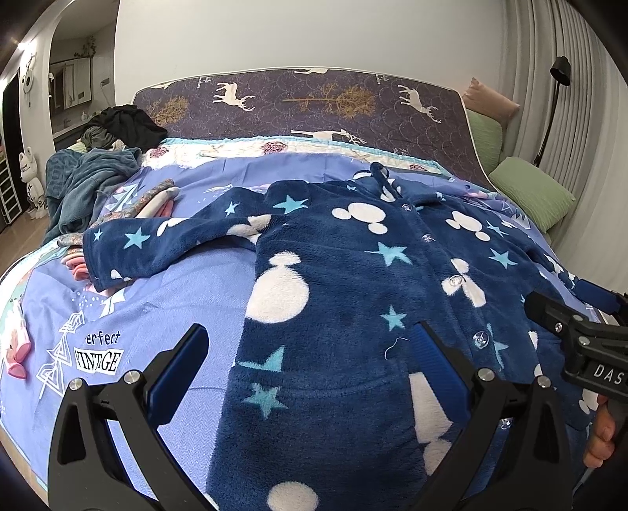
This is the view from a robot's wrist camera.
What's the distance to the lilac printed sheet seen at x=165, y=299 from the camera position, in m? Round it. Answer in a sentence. Seen from the camera, the lilac printed sheet seen at x=165, y=299 lies at a depth of 0.24 m.
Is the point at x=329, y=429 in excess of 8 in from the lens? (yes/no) No.
